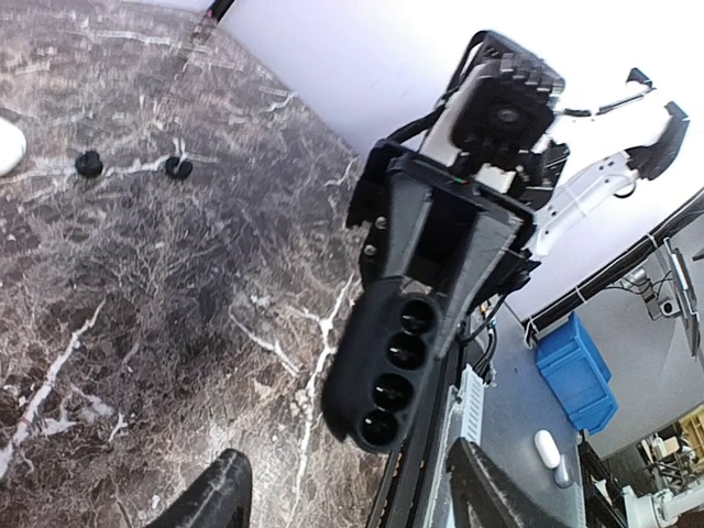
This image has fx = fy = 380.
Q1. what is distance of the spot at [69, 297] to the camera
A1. 190 mm.

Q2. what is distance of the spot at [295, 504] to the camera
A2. 214 mm.

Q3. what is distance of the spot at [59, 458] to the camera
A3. 136 mm.

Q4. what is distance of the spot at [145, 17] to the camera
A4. 460 mm.

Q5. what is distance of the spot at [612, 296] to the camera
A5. 884 mm.

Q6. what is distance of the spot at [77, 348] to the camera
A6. 178 mm.

